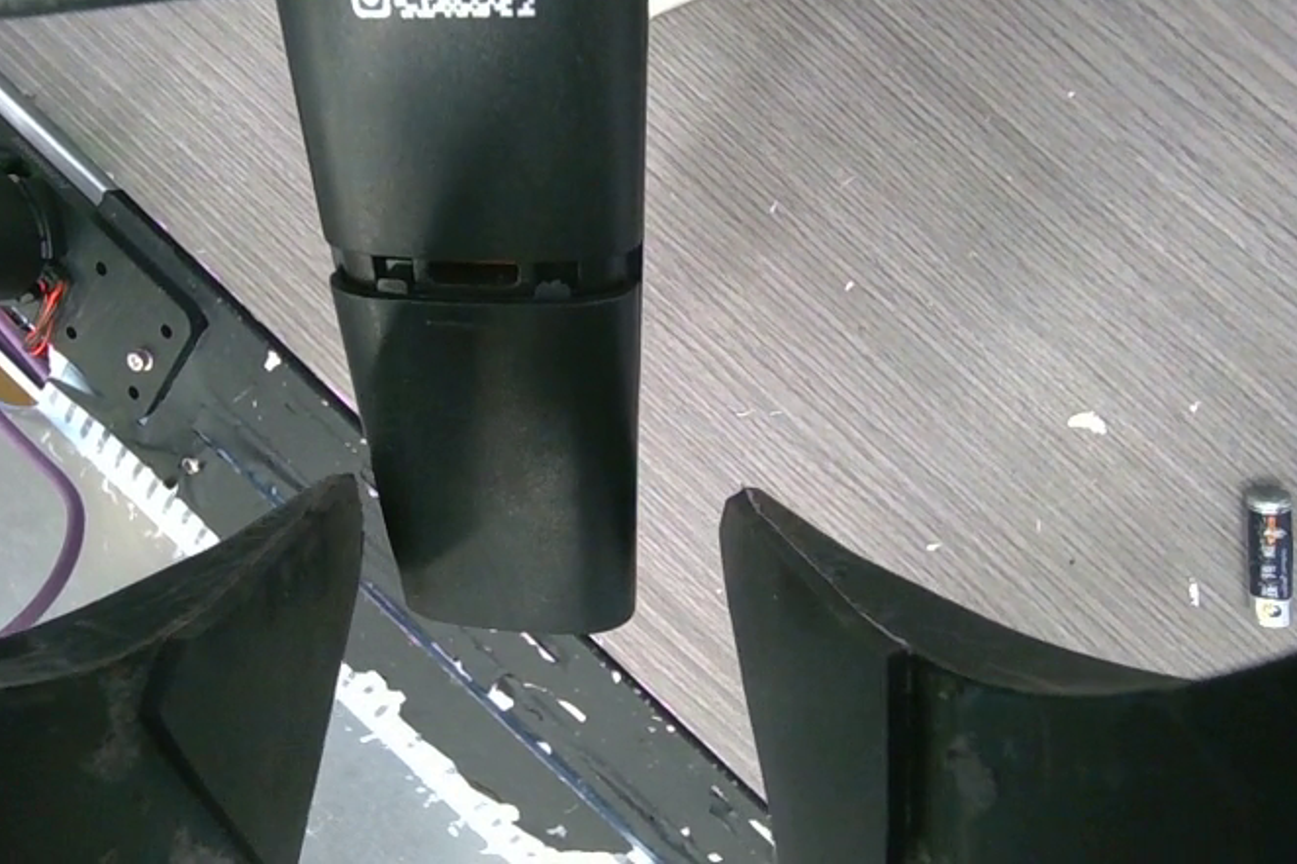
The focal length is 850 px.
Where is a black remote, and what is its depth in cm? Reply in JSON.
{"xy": [486, 218], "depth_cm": 9.4}
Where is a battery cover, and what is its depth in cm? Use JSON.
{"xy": [496, 455], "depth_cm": 11.4}
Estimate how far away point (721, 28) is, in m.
0.257
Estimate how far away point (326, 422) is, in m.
0.359
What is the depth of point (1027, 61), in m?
0.233
